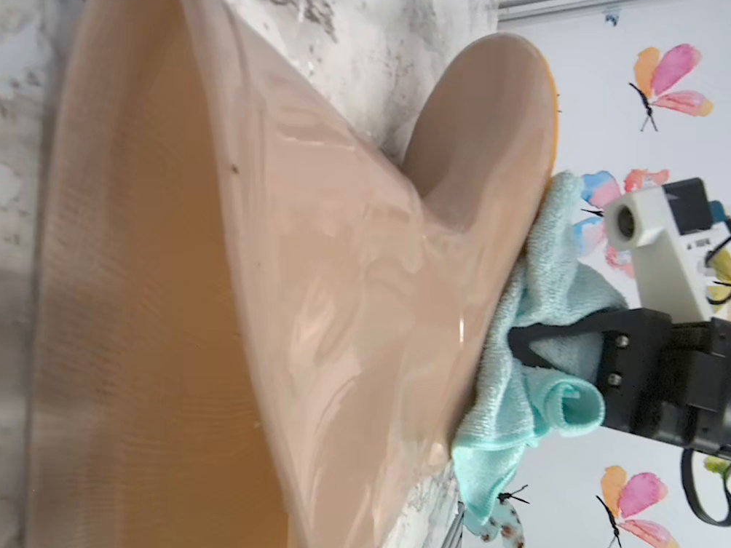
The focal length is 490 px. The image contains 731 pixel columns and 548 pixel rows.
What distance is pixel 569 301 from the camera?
293mm

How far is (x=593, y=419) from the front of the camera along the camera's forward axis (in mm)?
279

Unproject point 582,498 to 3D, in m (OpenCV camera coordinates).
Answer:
(0.311, 0.309, 0.739)

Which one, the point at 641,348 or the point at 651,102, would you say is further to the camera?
the point at 651,102

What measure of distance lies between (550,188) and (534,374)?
9.8cm

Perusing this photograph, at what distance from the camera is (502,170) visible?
25.2 cm

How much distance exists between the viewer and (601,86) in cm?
79.5

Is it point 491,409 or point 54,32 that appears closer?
point 54,32

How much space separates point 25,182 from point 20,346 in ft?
0.10

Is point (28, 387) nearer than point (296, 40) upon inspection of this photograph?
Yes

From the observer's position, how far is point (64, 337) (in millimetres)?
94

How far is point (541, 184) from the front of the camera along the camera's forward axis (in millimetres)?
275

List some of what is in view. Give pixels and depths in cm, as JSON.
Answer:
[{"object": "pale aqua cloth", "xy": [500, 383], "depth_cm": 27.9}]

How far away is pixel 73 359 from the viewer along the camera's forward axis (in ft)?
0.32

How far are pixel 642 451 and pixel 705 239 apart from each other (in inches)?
19.83

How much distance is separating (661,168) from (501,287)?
60.8 centimetres

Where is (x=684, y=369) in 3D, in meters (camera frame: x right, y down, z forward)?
(0.164, 0.048, 0.277)

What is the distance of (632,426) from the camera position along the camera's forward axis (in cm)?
29.3
